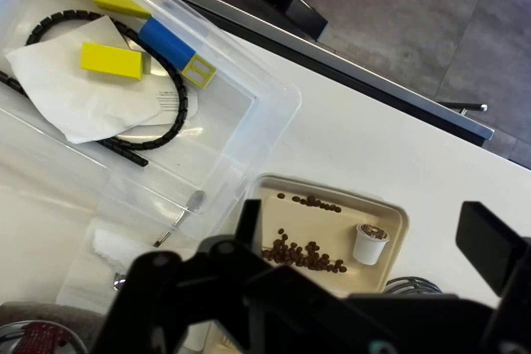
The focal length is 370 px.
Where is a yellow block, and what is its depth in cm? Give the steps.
Position in the image: (104, 59)
Endpoints: (109, 73), (114, 47)
Size in the image = sqrt((114 - 109)**2 + (73 - 47)**2) = 26 px
Actual size ~ 2.9 cm
Depth = focal length * actual size / size in the image = 370 * 2.9 / 26 = 41.3 cm
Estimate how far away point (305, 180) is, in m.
0.526
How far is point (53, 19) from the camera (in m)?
0.408
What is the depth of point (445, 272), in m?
0.613
